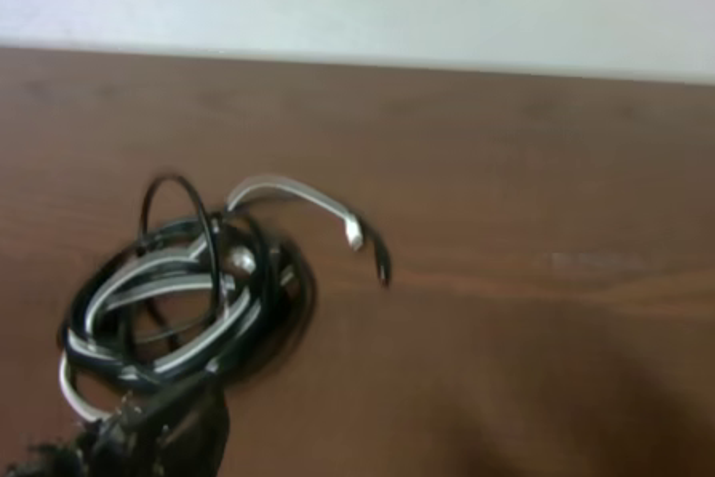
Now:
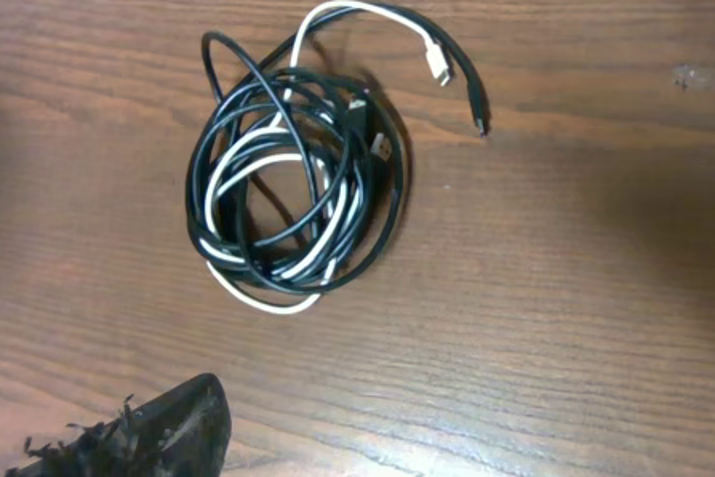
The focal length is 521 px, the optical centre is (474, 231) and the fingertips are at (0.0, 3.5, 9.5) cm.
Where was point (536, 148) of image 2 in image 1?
[429, 297]
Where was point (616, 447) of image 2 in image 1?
out of view
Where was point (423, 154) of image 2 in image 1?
[326, 299]
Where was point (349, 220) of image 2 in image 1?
[244, 326]
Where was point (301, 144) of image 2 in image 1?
[215, 266]
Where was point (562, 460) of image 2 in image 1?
out of view
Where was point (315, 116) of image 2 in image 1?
[235, 254]
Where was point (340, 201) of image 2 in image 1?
[240, 306]
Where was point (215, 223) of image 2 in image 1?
[93, 325]
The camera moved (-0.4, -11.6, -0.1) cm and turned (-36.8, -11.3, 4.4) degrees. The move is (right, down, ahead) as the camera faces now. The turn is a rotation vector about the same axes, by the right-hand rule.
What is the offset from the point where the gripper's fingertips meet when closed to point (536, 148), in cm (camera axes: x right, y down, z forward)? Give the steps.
Same point in image 1: (429, 297)
Lens distortion: small
With the camera's turn undone = (429, 297) rotated by (36.8, 11.3, -4.4) degrees = (528, -67)
Parallax in y = -67 - 148 = -215 px
Pixels from centre = -67 - 231 = -298 px
Depth = (focal length · move down - pixels from centre · move ahead) / parallax = (521 · (-11.6) - (-298) · (-0.1)) / (-215) = (-6043.6 - 29.8) / (-215) = -6073.4 / (-215) = 28.2 cm
Right of the camera = (x - centre x) · depth / focal length = (536 - 474) · 28.2 / 521 = 3.4 cm
Down from the camera = (y - centre y) · depth / focal length = (148 - 231) · 28.2 / 521 = -4.5 cm
From the fingertips = (right, down, depth) - fingertips = (3.4, -4.5, 28.2) - (0.0, 3.5, 9.5) = (3.4, -8.0, 18.7) cm
Between the fingers? no
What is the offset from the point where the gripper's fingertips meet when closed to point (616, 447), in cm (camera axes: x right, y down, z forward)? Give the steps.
Same point in image 1: out of view, so can't triangulate
Depth ≈ 24.2 cm
Right of the camera = (x - centre x) · depth / focal length = (616 - 474) · 24.2 / 521 = 6.6 cm
Down from the camera = (y - centre y) · depth / focal length = (447 - 231) · 24.2 / 521 = 10.0 cm
From the fingertips = (right, down, depth) - fingertips = (6.6, 10.0, 24.2) - (0.0, 3.5, 9.5) = (6.6, 6.5, 14.7) cm
Between the fingers? no
